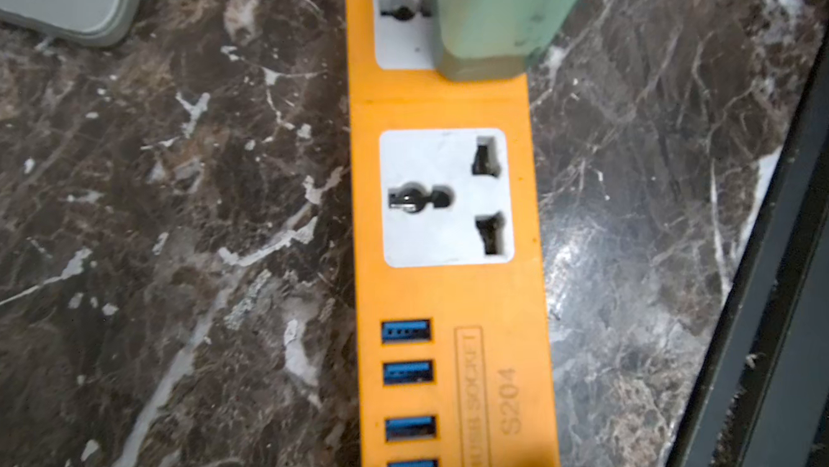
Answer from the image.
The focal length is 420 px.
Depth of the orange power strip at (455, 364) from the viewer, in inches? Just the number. 4.1
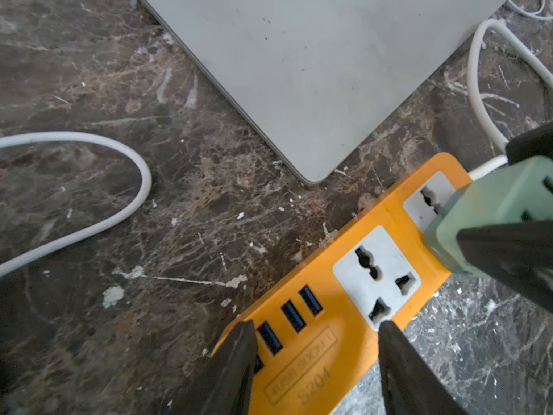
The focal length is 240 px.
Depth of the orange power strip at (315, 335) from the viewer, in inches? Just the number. 4.1
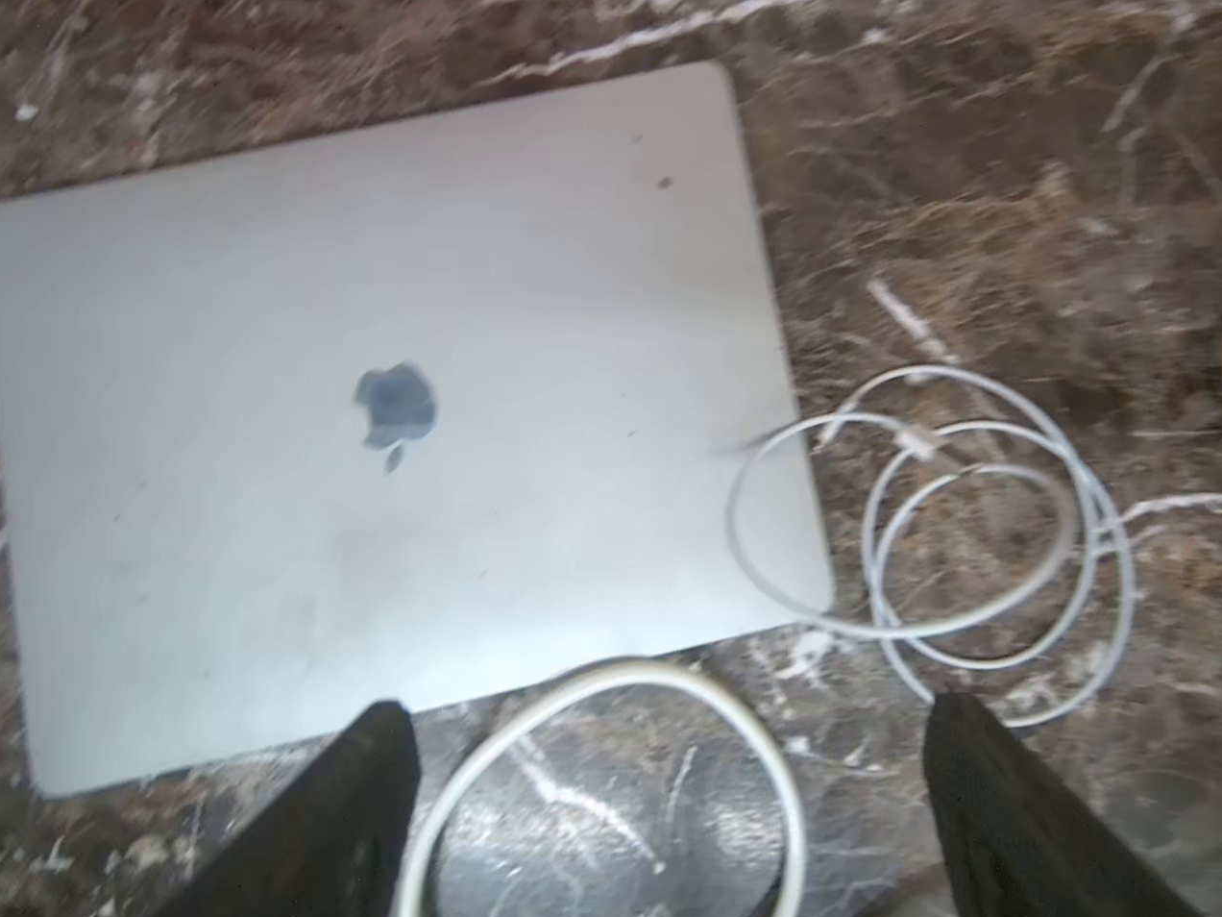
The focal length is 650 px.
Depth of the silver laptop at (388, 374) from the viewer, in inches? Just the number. 9.9
